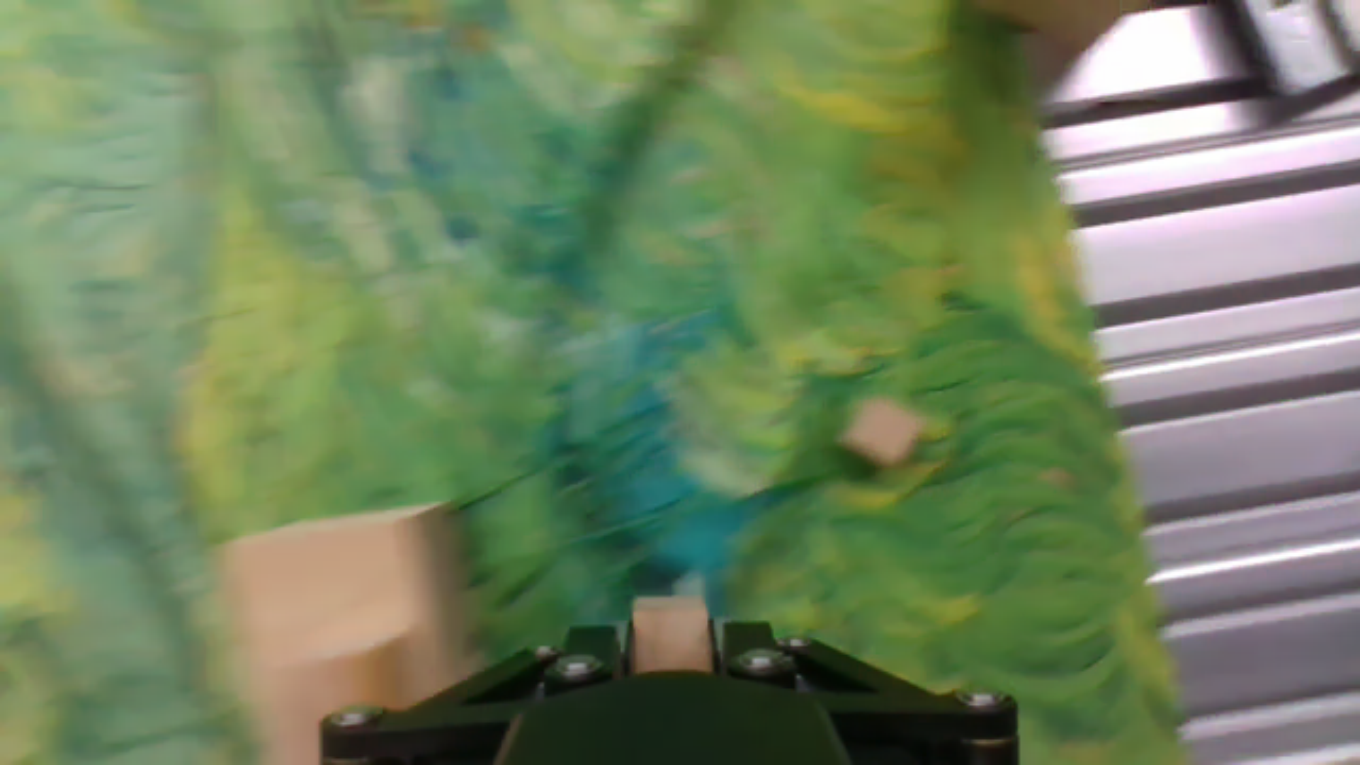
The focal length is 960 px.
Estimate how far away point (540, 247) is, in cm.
37.2
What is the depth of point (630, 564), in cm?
37.0
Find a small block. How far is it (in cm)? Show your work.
Pixel: (880, 436)
Opposite edges: (854, 416), (912, 449)
Size in pixels = sqrt((912 - 854)**2 + (449 - 416)**2) = 67 px
Physical size ~ 2.4 cm
Depth = focal length * physical size / size in pixels = 960 * 2.4 / 67 = 34.4 cm
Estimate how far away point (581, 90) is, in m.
0.37
